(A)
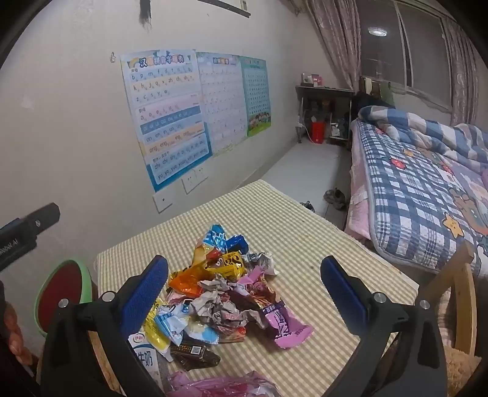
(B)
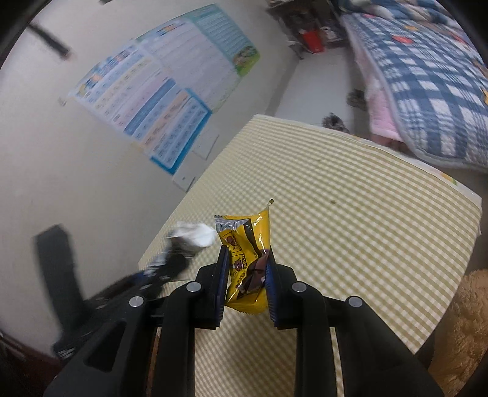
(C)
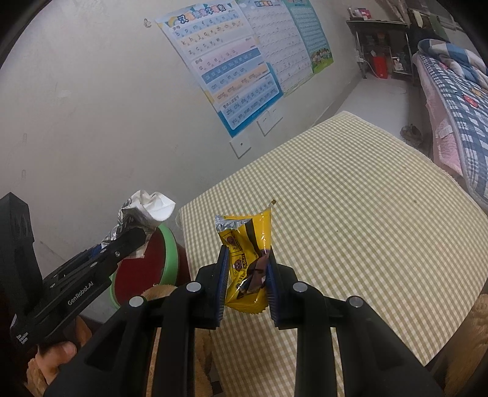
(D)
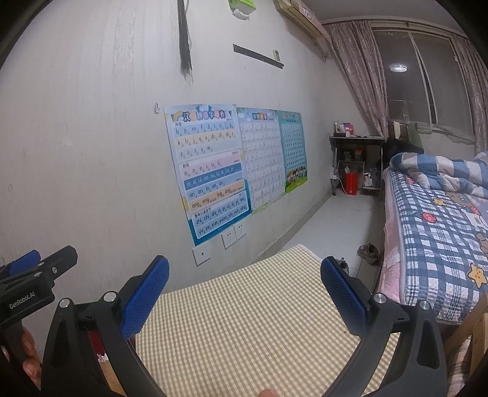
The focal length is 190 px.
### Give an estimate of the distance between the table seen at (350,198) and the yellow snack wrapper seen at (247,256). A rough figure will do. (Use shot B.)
Approx. 201 millimetres

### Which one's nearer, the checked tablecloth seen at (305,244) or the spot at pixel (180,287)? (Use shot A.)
The spot at pixel (180,287)

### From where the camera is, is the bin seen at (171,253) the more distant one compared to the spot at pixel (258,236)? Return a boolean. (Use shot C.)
True

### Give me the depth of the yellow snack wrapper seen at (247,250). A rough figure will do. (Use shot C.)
Approx. 112 millimetres

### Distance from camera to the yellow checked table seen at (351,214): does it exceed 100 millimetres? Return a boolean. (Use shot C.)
True

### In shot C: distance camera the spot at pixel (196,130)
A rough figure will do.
Approx. 628 millimetres

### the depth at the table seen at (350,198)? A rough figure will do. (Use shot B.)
Approx. 238 millimetres

